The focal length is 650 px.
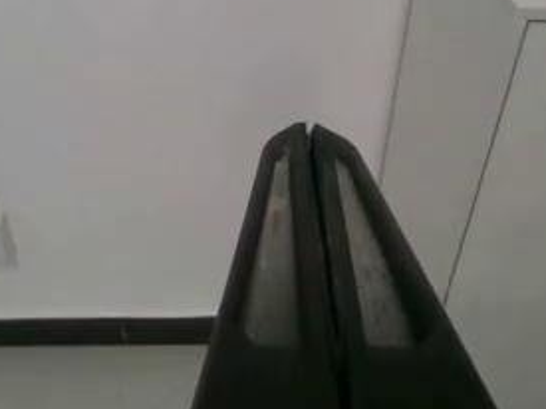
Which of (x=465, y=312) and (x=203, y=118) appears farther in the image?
(x=203, y=118)

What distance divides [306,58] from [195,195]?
0.808 ft

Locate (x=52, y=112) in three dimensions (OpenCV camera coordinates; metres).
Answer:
(-0.263, -0.111, 0.767)

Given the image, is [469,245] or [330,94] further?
[330,94]

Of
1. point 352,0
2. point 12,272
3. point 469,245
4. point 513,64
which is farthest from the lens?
point 12,272

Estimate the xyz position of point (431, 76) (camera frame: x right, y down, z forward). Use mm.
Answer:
(152, -123, 623)

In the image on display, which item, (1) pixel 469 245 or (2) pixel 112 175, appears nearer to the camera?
(1) pixel 469 245

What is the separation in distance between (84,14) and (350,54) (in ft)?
0.97

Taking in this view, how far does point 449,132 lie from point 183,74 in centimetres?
31.9

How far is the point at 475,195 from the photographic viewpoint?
525 mm

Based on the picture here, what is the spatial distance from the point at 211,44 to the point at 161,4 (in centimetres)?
7.0

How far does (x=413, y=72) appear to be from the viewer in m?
0.68

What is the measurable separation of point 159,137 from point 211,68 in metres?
0.12

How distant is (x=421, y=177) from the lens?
66.2cm

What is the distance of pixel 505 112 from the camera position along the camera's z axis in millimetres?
469

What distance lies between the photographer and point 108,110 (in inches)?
30.27

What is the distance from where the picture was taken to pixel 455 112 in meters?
0.56

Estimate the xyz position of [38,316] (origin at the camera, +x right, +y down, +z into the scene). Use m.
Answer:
(-0.367, 0.175, 1.018)

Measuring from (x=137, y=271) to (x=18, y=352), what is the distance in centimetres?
26.9

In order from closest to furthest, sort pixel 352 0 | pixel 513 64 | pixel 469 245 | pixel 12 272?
pixel 513 64
pixel 469 245
pixel 352 0
pixel 12 272

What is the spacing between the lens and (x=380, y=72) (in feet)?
2.47

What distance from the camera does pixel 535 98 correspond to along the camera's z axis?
0.46m

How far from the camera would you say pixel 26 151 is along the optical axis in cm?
80.4
